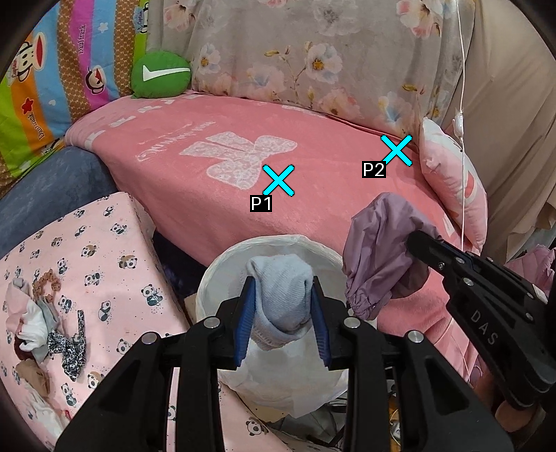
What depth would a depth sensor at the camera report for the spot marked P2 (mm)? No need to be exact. Relative to the camera, the spot marked P2 sits at a depth of 665 millimetres.
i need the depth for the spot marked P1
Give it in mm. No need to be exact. The z-distance from the camera to the spot marked P1 is 411 millimetres.
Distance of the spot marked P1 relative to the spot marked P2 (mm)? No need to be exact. Taking depth into account, the spot marked P2 and the spot marked P1 are 530 millimetres apart.
